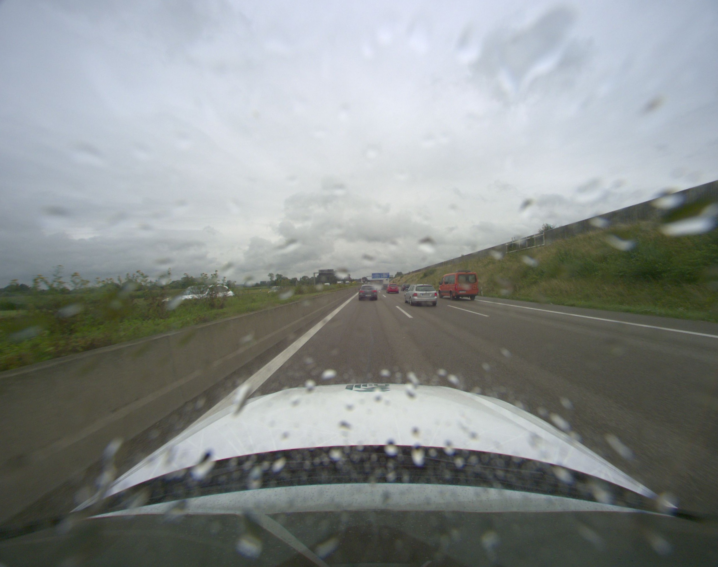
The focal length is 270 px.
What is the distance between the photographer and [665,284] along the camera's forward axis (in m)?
15.3

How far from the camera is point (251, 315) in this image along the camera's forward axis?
5864mm

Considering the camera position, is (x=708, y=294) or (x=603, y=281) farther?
(x=603, y=281)

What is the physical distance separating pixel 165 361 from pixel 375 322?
748 centimetres

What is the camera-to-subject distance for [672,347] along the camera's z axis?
19.4ft

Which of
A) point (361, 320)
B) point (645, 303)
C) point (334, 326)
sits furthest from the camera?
point (645, 303)

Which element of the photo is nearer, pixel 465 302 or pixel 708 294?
pixel 708 294

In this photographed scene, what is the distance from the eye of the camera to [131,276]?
6091 mm

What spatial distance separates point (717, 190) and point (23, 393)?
33.7m

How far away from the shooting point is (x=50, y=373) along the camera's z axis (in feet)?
7.09

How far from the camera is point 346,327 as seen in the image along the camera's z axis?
9.15 meters

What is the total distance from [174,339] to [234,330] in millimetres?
1513

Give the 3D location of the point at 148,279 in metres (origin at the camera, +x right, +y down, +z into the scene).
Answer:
(-4.44, -0.04, 5.55)

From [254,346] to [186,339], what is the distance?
196cm

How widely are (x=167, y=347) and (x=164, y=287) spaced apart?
3.69 metres

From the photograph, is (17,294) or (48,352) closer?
(48,352)

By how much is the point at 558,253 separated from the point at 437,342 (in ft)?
101

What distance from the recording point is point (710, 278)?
43.1 feet

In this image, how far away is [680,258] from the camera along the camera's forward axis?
1511 cm

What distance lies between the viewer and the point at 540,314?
40.7ft

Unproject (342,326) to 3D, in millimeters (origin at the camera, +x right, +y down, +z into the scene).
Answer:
(-772, 1578, 9610)

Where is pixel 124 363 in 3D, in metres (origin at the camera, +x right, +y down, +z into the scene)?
(-2.50, 0.85, 2.81)

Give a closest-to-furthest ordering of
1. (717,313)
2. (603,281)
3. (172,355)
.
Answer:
(172,355) < (717,313) < (603,281)
